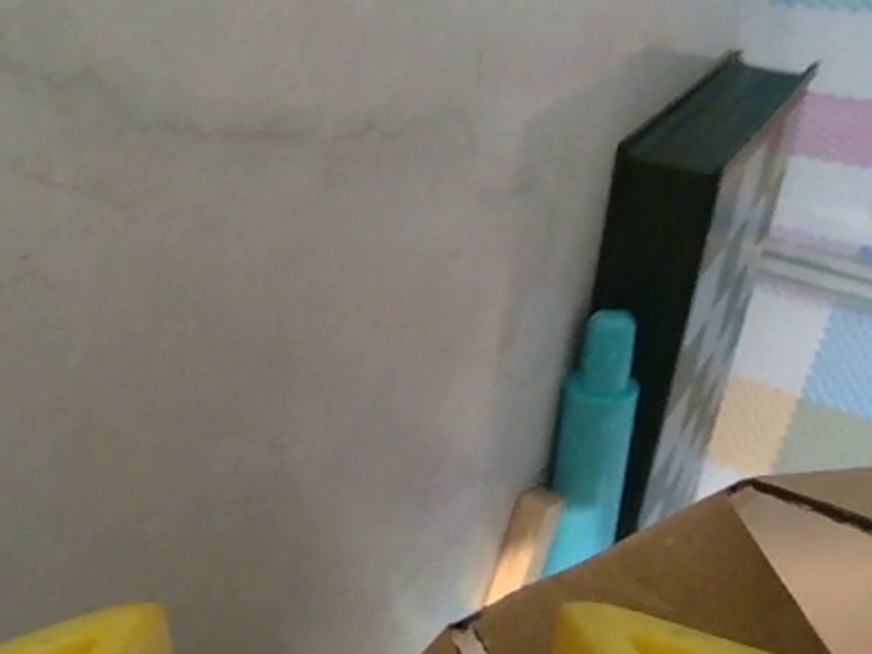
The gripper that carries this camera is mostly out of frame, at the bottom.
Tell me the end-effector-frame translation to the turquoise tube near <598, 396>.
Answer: Right: 10.9 cm, down: 13.0 cm and forward: 26.8 cm
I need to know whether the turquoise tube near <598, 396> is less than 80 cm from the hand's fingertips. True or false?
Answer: True
